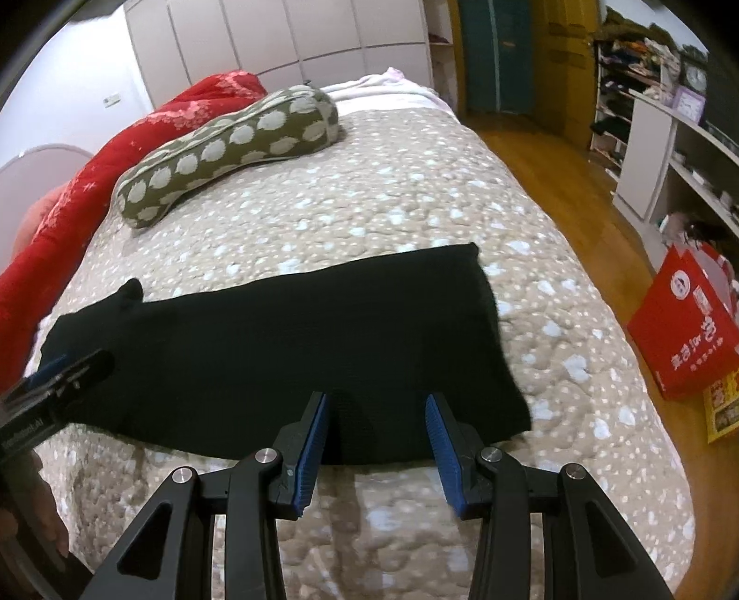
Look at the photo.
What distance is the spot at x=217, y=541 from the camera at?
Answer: 94 millimeters
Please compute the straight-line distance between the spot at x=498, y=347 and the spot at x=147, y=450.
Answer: 230 millimeters
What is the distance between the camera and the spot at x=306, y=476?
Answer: 70 millimeters
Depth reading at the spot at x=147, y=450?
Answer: 132 millimeters
